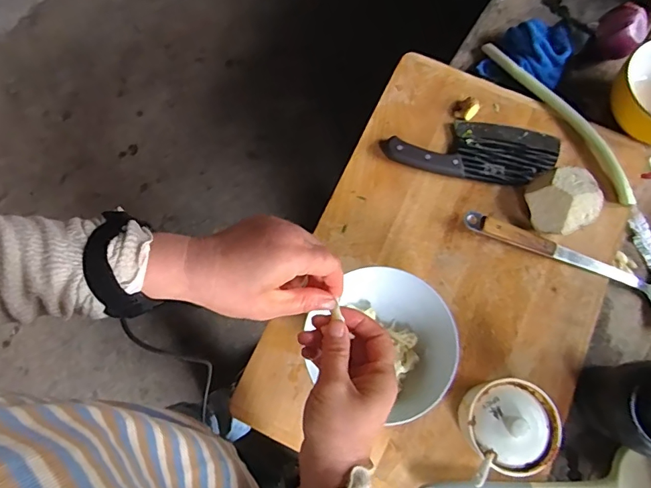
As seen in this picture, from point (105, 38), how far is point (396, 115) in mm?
1294

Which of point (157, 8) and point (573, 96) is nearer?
point (573, 96)

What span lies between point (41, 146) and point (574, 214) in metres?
1.50

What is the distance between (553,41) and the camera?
67.9cm

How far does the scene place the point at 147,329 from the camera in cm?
125.8

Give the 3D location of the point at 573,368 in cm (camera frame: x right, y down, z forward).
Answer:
(31.4, 15.7, 57.4)

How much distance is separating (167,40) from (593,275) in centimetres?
145.7

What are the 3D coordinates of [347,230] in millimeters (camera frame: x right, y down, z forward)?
(30, -19, 622)

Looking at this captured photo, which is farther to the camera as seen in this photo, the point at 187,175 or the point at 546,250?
the point at 187,175

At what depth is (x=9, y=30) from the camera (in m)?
1.53

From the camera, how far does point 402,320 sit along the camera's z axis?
56.2cm

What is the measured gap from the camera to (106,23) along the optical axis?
1.53 meters

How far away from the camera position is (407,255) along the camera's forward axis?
0.61 metres

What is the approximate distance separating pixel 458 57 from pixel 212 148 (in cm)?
88.9

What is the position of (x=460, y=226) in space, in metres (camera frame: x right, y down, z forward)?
(0.186, -0.024, 0.625)

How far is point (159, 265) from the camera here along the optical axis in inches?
12.88

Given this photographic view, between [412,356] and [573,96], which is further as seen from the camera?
[573,96]

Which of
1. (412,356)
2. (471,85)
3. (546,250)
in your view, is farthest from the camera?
(471,85)

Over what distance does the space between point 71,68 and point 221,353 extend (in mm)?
1071

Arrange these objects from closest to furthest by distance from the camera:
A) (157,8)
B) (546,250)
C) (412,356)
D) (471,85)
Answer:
(412,356), (546,250), (471,85), (157,8)

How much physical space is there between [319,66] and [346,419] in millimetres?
1317

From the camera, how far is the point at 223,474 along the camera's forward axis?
1.125 ft

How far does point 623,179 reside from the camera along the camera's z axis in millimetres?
619
